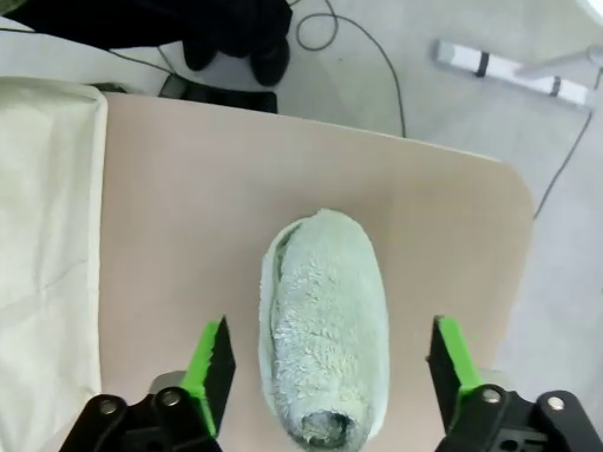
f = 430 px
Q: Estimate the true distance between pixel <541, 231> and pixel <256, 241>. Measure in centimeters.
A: Around 114.4 centimeters, point to point.
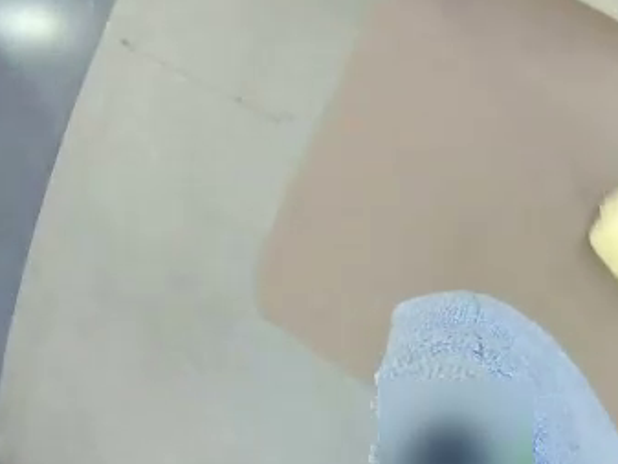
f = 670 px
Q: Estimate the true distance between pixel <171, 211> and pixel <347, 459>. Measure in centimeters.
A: Around 79.3 centimeters, point to point.
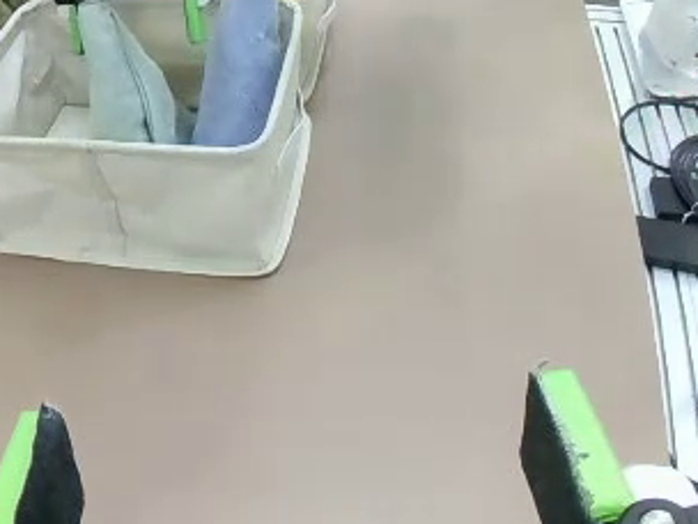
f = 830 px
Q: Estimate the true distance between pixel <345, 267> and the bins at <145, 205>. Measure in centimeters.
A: Around 18.6 centimeters, point to point.
